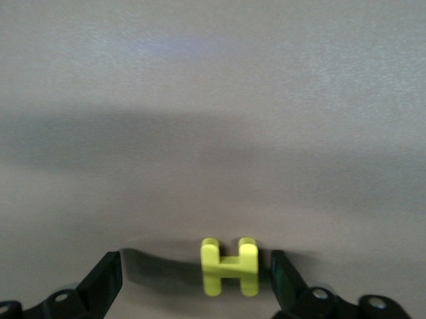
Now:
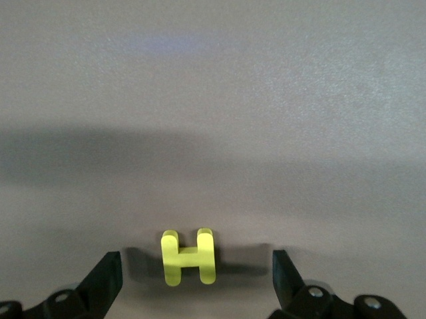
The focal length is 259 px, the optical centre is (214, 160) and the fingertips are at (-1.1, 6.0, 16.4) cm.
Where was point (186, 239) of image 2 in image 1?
[227, 247]
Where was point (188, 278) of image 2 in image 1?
[228, 289]
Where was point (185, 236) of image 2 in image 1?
[226, 245]
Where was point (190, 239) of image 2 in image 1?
[231, 248]
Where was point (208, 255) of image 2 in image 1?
[251, 266]
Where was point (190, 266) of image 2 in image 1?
[230, 276]
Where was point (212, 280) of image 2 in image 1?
[254, 293]
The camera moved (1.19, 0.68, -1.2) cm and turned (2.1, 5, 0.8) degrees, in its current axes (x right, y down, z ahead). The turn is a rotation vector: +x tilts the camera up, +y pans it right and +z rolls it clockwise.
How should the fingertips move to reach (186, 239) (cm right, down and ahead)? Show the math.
Same point in image 1: (227, 247)
Lens distortion: small
Without the rotation = (227, 247) rotated by (-2.1, -5, -0.8) degrees = (206, 258)
Parallax in x = 206 − 186 = 20 px
Pixels from centre = 206 − 214 = -8 px
Depth = (focal length × move right − pixels from centre × move ahead) / parallax = (259 × 1.19 − (-8) × (-1.2)) / 20 = (308.21 − 9.6) / 20 = 298.61 / 20 = 14.9 cm
Right of the camera = (x − centre x) × depth / focal length = (186 − 214) × 14.9 / 259 = -1.6 cm
Down from the camera = (y − centre y) × depth / focal length = (239 − 160) × 14.9 / 259 = 4.5 cm
From the fingertips = (right, down, depth) − fingertips = (-1.6, 4.5, 14.9) − (-1.1, 6.0, 16.4) = (-0.5, -1.5, -1.5) cm
If I closed now, would that point be between the fingertips? maybe
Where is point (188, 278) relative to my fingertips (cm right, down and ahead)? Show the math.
Same point in image 1: (228, 289)
Lens distortion: small
Without the rotation = (228, 289) rotated by (-2.1, -5, -0.8) degrees = (207, 301)
Parallax in y = 301 − 278 = 23 px
Pixels from centre = 301 − 160 = 141 px
Depth = (focal length × move down − pixels from centre × move ahead) / parallax = (259 × 0.68 − 141 × (-1.2)) / 23 = (176.12 − (-169.2)) / 23 = 345.32 / 23 = 15.0 cm
Right of the camera = (x − centre x) × depth / focal length = (188 − 214) × 15.0 / 259 = -1.5 cm
Down from the camera = (y − centre y) × depth / focal length = (278 − 160) × 15.0 / 259 = 6.8 cm
From the fingertips = (right, down, depth) − fingertips = (-1.5, 6.8, 15.0) − (-1.1, 6.0, 16.4) = (-0.4, 0.8, -1.4) cm
If I closed now, would that point be between the fingertips? yes
